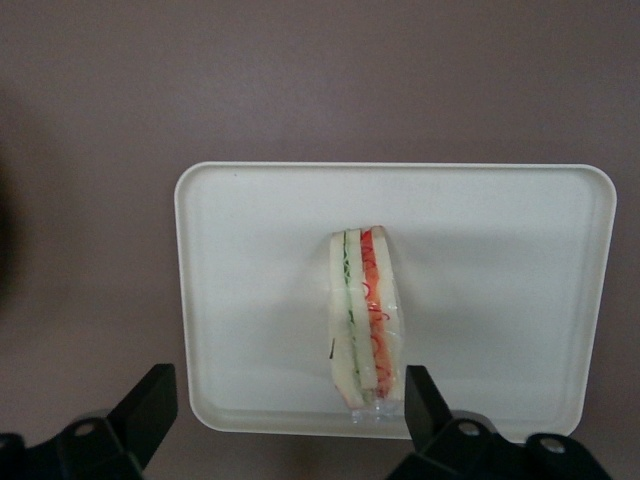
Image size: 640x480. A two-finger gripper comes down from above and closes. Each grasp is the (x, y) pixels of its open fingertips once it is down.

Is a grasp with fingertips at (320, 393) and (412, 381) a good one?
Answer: Yes

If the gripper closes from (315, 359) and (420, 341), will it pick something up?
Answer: Yes

